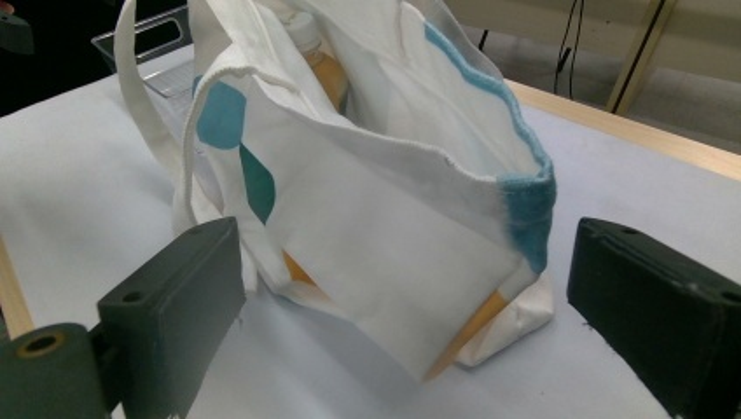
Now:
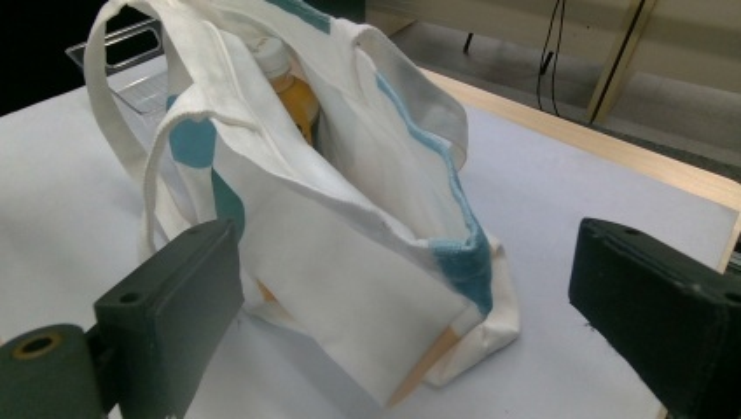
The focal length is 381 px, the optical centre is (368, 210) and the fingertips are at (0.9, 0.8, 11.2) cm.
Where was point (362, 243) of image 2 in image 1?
[403, 204]
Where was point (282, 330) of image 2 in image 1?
[309, 311]
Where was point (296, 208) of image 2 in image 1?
[331, 176]
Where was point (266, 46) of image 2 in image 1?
[297, 19]
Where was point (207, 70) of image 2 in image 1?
[244, 34]
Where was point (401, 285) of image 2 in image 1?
[443, 249]
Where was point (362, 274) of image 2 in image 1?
[400, 242]
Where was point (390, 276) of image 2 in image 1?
[431, 241]
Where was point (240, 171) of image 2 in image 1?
[272, 143]
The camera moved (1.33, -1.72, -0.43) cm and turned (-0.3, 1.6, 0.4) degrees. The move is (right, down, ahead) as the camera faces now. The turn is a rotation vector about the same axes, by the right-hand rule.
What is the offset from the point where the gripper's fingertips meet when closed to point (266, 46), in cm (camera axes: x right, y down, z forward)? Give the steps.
In image 1: (297, 19)
Lens distortion: small
Without the rotation = (297, 19) rotated by (0.3, -1.6, -0.4) degrees = (284, 16)
Disparity in y = 16 - 46 = -30 px
Pixels from centre = 16 - 210 = -194 px
Depth = (focal length · move down - pixels from centre · move ahead) / disparity = (381 · (-1.72) - (-194) · (-0.43)) / (-30) = (-655.32 - 83.42) / (-30) = -738.74 / (-30) = 24.6 cm
Right of the camera ≈ -6.7 cm
Down from the camera ≈ -10.7 cm
Offset = (right, down, depth) - fingertips = (-6.7, -10.7, 24.6) - (0.9, 0.8, 11.2) = (-7.6, -11.5, 13.4) cm
Is that point where the fingertips would close? no
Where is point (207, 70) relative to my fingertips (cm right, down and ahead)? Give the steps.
In image 1: (244, 34)
Lens distortion: small
Without the rotation = (244, 34) rotated by (0.3, -1.6, -0.4) degrees = (231, 31)
Disparity in y = 31 - 70 = -39 px
Pixels from centre = 31 - 210 = -179 px
Depth = (focal length · move down - pixels from centre · move ahead) / disparity = (381 · (-1.72) - (-179) · (-0.43)) / (-39) = (-655.32 - 76.97) / (-39) = -732.29 / (-39) = 18.8 cm
Right of the camera ≈ -8.1 cm
Down from the camera ≈ -7.0 cm
Offset = (right, down, depth) - fingertips = (-8.1, -7.0, 18.8) - (0.9, 0.8, 11.2) = (-9.0, -7.8, 7.6) cm
Is that point where the fingertips would close? no
